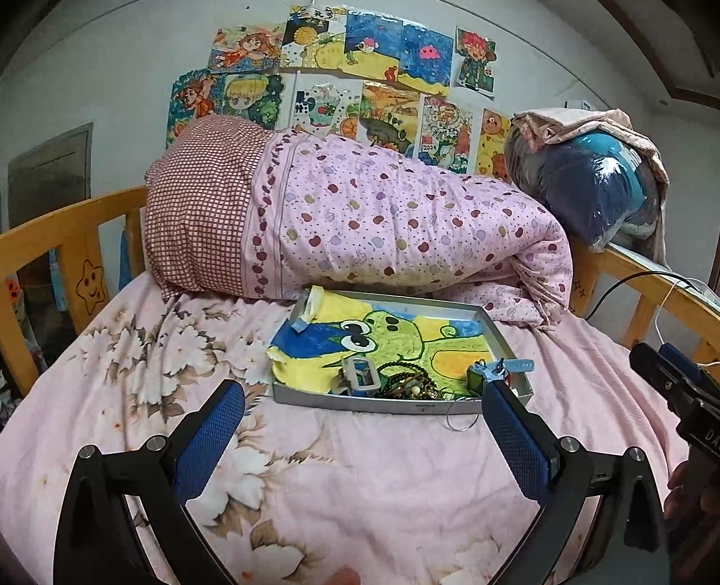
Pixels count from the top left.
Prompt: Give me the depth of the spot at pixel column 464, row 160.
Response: 117.9cm

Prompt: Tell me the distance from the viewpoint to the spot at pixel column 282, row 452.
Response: 25.3cm

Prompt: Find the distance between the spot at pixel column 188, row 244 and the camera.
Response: 44.2cm

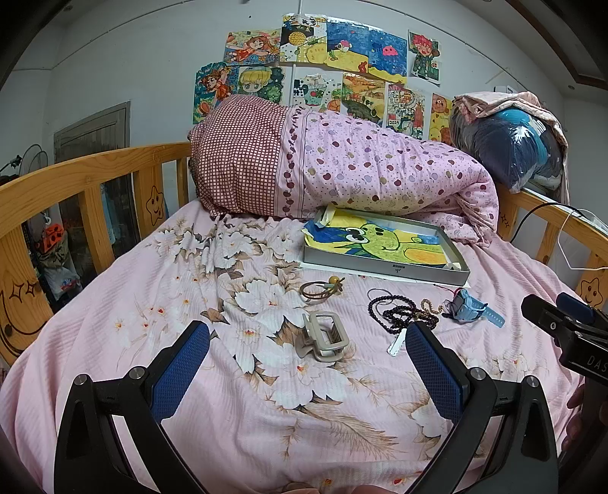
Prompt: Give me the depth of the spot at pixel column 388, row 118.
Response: 112.1cm

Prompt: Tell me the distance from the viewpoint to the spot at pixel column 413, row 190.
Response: 54.4cm

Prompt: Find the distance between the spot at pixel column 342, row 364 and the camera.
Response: 23.6cm

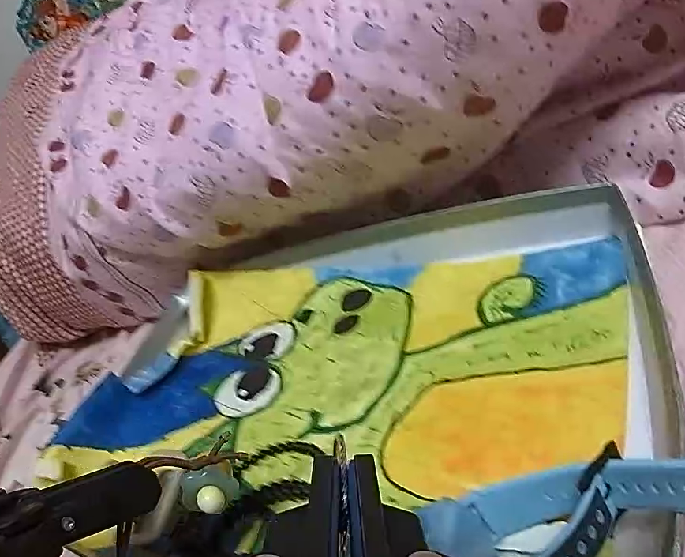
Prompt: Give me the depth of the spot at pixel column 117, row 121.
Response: 37.2cm

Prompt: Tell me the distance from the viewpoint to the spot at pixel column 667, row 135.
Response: 24.2cm

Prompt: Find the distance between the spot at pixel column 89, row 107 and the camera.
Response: 39.0cm

